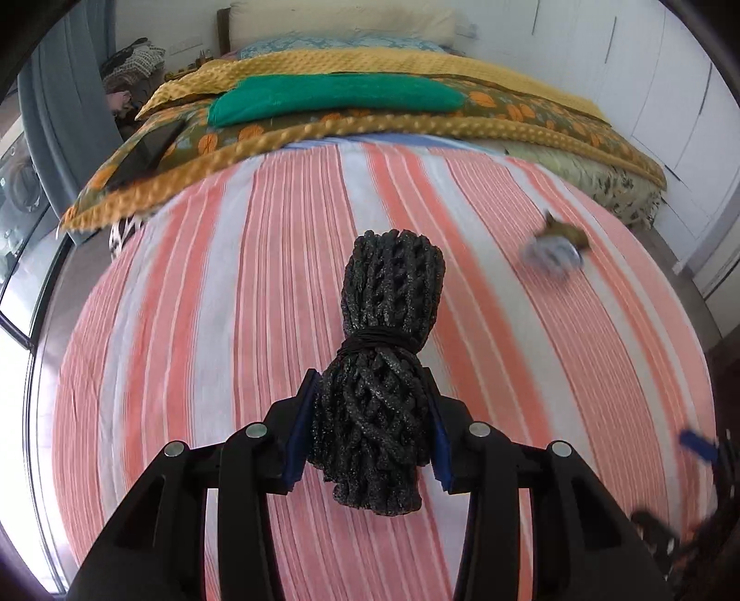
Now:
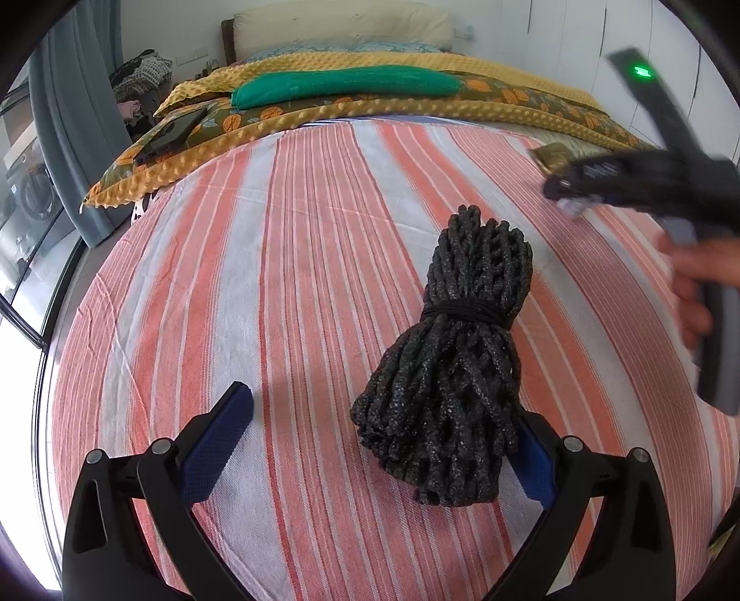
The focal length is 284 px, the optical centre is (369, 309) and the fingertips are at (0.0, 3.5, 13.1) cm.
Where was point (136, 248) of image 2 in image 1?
[108, 311]
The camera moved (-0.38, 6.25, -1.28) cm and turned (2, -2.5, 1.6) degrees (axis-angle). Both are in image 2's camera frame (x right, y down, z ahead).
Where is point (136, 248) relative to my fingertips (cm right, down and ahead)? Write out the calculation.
In image 1: (108, 311)
Lens distortion: too large to triangulate
Depth ≈ 17.0 cm
Right of the camera ≈ -19.0 cm
Down from the camera ≈ -5.0 cm
Offset = (right, down, depth) − fingertips = (-19.0, -5.0, 17.0) − (0.0, 3.5, 13.1) = (-19.0, -8.5, 3.9) cm
If I closed now, would that point be between the fingertips? no
